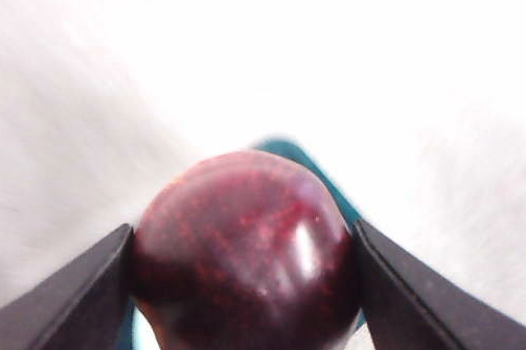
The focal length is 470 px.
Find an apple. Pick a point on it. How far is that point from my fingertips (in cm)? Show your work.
Where the fingertips would meet: pixel (249, 235), depth ≈ 12.3 cm
Apple: pixel (243, 273), depth ≈ 9.7 cm
Ahead = object depth − fingertip depth = 9.7 − 12.3 = -2.6 cm
Right of the fingertips ≈ -0.1 cm
Down from the fingertips ≈ 0.1 cm
Distance = √(ahead² + right² + down²) = √((-2.6)² + (-0.1)² + 0.1²) = 2.6 cm
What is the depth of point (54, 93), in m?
0.421
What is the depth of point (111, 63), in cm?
44.4
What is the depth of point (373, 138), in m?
0.445
